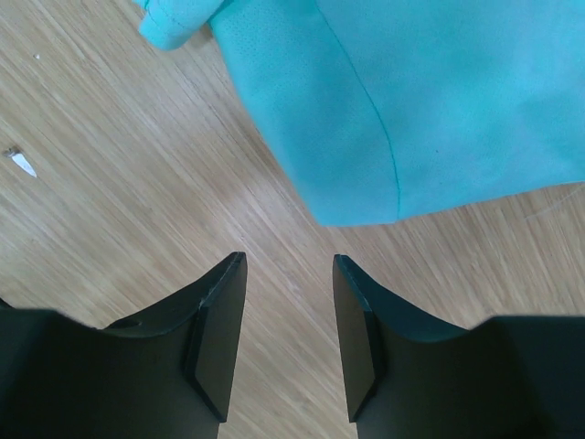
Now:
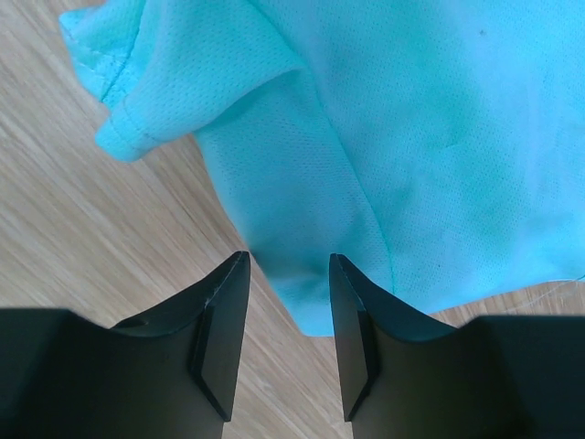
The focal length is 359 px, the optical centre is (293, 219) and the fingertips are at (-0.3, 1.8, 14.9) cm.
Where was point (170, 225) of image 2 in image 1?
[206, 130]
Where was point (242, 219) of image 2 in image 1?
[257, 108]
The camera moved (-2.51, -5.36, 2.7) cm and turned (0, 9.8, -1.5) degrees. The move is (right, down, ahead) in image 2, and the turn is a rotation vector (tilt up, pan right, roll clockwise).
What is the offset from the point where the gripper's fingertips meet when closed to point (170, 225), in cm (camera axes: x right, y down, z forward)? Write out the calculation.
In image 1: (206, 130)
Lens distortion: small
Without the rotation = (206, 130) rotated by (0, -9.8, 1.5) degrees = (140, 122)
Shift in y = 122 − 225 = -103 px
Pixels from centre = 122 − 219 = -97 px
Depth = (focal length × move down − pixels from centre × move ahead) ÷ shift = (359 × (-5.36) − (-97) × 2.7) ÷ (-103) = (-1924.24 − (-261.9)) ÷ (-103) = -1662.34 ÷ (-103) = 16.1 cm
Right of the camera = (x − centre x) × depth ÷ focal length = (170 − 293) × 16.1 ÷ 359 = -5.5 cm
Down from the camera = (y − centre y) × depth ÷ focal length = (225 − 219) × 16.1 ÷ 359 = 0.3 cm
From the fingertips = (right, down, depth) − fingertips = (-5.5, 0.3, 16.1) − (-0.3, 1.8, 14.9) = (-5.2, -1.5, 1.2) cm
Between the fingers? no
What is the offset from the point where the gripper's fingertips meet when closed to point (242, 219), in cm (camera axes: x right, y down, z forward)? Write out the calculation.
In image 1: (257, 108)
Lens distortion: small
Without the rotation = (257, 108) rotated by (0, -9.8, 1.5) degrees = (196, 103)
Shift in y = 103 − 219 = -116 px
Pixels from centre = 103 − 219 = -116 px
Depth = (focal length × move down − pixels from centre × move ahead) ÷ shift = (359 × (-5.36) − (-116) × 2.7) ÷ (-116) = (-1924.24 − (-313.2)) ÷ (-116) = -1611.04 ÷ (-116) = 13.9 cm
Right of the camera = (x − centre x) × depth ÷ focal length = (242 − 293) × 13.9 ÷ 359 = -2.0 cm
Down from the camera = (y − centre y) × depth ÷ focal length = (219 − 219) × 13.9 ÷ 359 = 0.0 cm
From the fingertips = (right, down, depth) − fingertips = (-2.0, 0.0, 13.9) − (-0.3, 1.8, 14.9) = (-1.7, -1.8, -1.0) cm
Between the fingers? no
